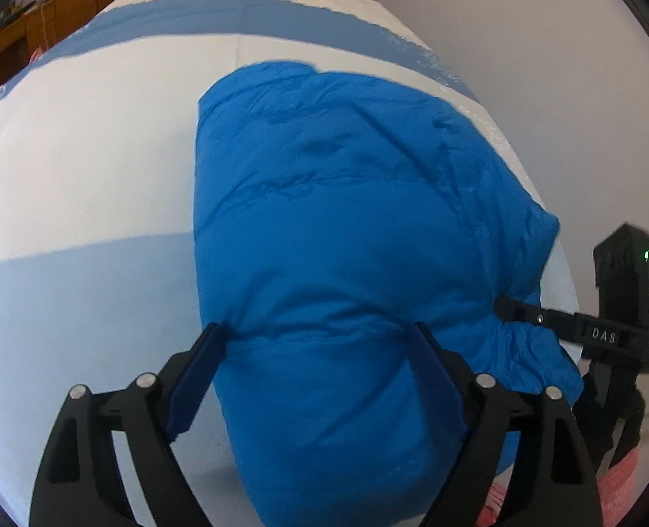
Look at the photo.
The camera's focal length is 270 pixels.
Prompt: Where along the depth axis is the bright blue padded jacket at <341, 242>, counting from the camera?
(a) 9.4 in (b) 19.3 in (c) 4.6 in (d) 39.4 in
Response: c

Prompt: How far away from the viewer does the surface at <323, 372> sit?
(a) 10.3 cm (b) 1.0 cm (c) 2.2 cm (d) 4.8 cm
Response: a

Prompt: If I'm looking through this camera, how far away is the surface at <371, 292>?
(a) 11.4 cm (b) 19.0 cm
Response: a

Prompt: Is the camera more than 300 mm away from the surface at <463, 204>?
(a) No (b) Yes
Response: a

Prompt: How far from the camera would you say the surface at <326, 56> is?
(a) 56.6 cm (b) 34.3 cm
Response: b

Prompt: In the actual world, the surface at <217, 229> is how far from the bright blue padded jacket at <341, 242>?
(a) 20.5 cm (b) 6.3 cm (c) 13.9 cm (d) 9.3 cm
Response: b

